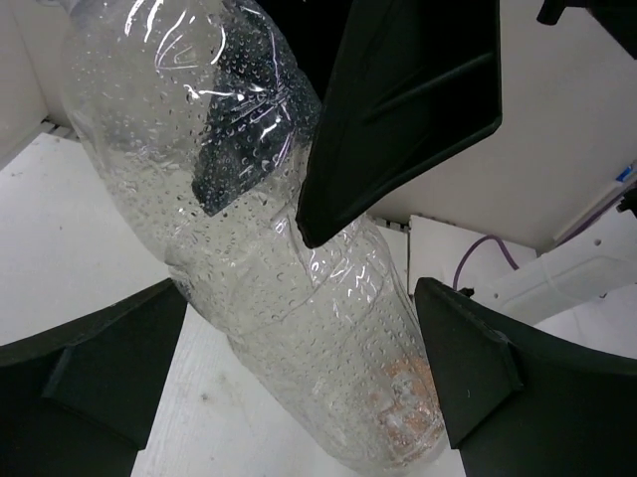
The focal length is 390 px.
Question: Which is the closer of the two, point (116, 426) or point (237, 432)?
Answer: Point (116, 426).

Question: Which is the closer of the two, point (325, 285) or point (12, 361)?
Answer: Point (12, 361).

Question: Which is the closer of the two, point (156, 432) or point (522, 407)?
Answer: Point (522, 407).

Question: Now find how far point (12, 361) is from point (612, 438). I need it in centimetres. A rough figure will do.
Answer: About 10 cm.

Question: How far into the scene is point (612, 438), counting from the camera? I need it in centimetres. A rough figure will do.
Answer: About 6 cm.

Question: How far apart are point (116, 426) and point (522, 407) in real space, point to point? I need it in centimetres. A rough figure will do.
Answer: About 9 cm.

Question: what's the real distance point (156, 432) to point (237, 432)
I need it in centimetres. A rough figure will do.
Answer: About 9 cm.

